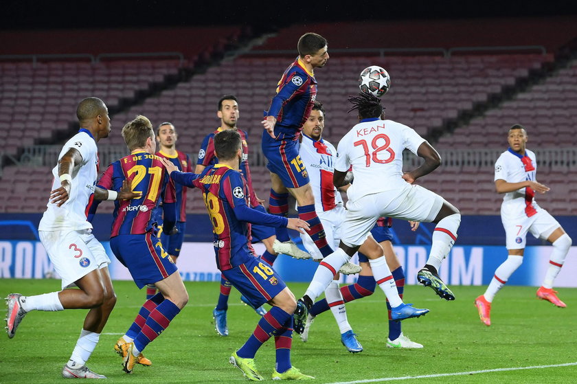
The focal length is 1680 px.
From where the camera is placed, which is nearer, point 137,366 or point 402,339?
point 137,366

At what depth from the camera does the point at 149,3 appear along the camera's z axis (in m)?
53.9

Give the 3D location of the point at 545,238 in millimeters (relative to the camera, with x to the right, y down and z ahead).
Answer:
(3320, 594, 21672)

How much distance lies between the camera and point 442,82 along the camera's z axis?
4694cm

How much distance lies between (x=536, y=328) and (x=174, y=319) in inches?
171

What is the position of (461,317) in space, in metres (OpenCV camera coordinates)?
(2.20, 1.60, 21.42)

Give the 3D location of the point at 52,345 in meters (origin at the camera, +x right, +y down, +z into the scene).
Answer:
(-2.19, 1.43, 15.57)

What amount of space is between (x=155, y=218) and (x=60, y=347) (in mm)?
2502

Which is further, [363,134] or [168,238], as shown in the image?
[168,238]

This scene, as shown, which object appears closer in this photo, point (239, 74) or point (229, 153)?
point (229, 153)

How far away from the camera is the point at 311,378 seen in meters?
12.0

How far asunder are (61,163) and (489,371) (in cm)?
359

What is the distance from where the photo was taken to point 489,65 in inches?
1885

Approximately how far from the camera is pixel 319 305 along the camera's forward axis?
1642 cm

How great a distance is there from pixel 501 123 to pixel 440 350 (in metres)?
28.9

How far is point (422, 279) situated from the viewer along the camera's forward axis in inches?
514

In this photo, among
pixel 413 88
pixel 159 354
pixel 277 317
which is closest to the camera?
pixel 277 317

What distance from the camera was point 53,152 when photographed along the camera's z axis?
4316cm

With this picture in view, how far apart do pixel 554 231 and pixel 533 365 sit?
8246 mm

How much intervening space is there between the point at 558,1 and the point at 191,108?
37.5ft

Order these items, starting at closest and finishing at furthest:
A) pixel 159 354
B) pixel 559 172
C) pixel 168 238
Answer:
pixel 159 354, pixel 168 238, pixel 559 172

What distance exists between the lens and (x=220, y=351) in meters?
15.2

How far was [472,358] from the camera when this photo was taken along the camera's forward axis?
1421 centimetres
